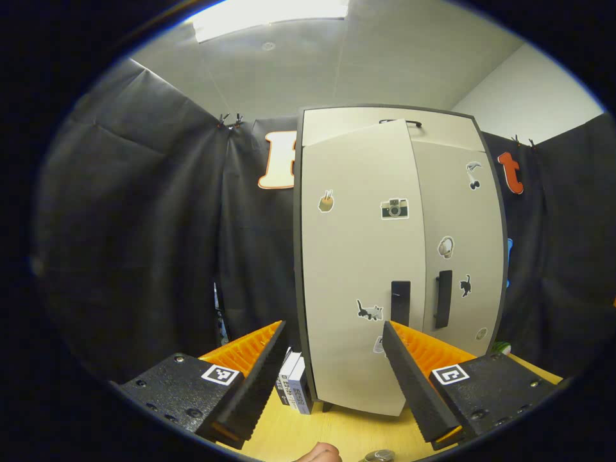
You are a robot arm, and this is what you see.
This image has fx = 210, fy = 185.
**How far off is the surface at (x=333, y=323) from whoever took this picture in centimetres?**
approx. 38.1 centimeters

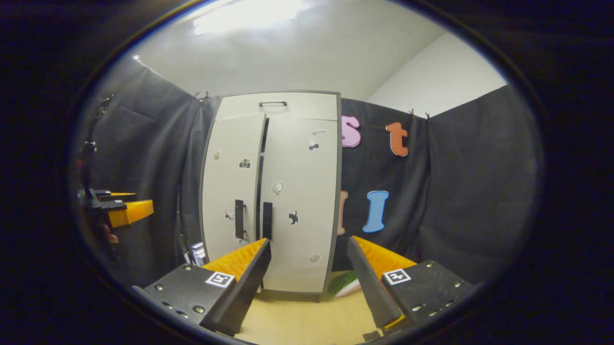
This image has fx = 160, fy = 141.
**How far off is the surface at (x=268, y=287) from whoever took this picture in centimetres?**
approx. 46.7 centimeters

